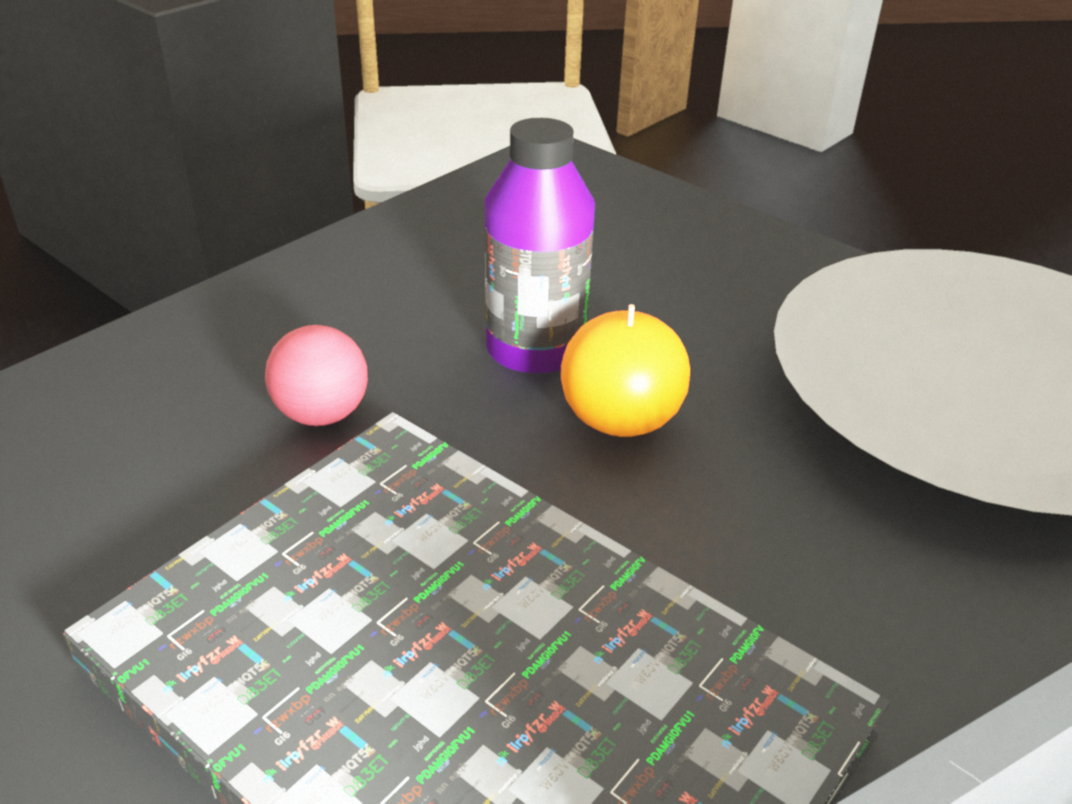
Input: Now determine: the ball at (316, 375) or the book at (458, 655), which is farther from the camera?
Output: the ball
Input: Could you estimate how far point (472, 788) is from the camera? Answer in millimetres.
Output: 332 mm
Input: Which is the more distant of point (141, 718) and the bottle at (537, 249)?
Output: the bottle at (537, 249)
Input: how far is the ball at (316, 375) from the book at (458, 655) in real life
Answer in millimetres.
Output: 159 mm
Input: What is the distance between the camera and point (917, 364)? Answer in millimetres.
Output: 547 mm
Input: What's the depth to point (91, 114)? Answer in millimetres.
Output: 1850 mm
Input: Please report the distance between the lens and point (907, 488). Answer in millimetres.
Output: 477 mm
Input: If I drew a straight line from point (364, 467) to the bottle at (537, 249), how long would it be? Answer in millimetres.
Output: 134 mm
